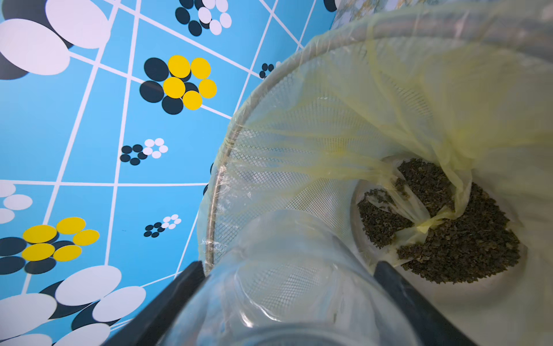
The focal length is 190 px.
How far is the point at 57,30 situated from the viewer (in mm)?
235

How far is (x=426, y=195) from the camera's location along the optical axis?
0.288 m

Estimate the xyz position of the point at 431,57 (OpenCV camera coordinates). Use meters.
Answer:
(0.069, -0.047, 0.092)

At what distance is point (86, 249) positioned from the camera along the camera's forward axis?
367 mm

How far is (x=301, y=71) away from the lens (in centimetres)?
13.6

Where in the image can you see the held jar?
[284,299]

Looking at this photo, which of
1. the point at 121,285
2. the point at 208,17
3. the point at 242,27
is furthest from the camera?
the point at 121,285

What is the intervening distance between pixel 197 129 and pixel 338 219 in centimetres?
32.3

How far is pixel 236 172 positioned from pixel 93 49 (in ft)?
0.874

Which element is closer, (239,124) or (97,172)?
(239,124)

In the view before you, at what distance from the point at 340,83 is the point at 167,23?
0.305 meters

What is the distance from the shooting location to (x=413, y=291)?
0.243ft

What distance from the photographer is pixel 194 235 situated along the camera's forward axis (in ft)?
1.670

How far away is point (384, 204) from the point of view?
33.2 cm

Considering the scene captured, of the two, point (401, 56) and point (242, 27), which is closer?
point (401, 56)

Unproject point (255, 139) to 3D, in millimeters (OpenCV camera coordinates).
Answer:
(-30, -21, 188)

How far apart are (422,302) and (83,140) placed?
43.4 cm

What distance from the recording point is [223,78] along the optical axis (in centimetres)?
38.1
